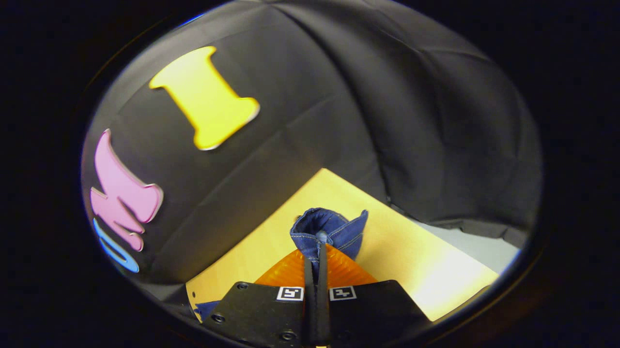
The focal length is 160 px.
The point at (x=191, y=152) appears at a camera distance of 10.9 in.
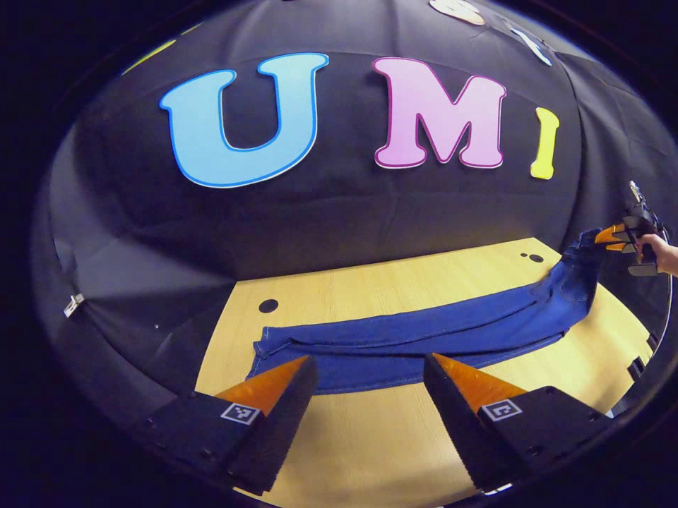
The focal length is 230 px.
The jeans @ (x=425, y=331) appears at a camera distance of 14.7 in.
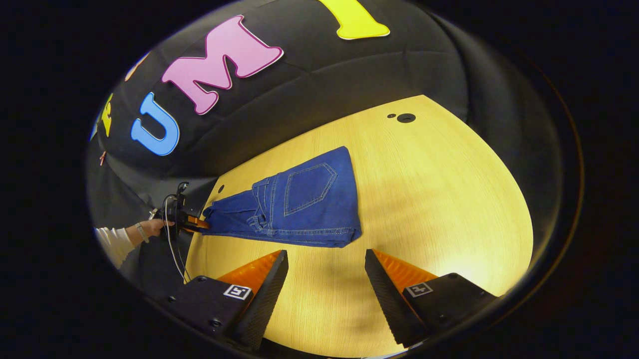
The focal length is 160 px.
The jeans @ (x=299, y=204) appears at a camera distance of 12.4 in.
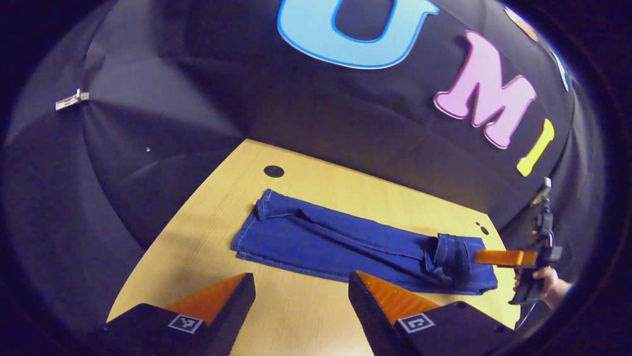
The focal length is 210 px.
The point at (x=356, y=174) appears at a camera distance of 23.1 in.
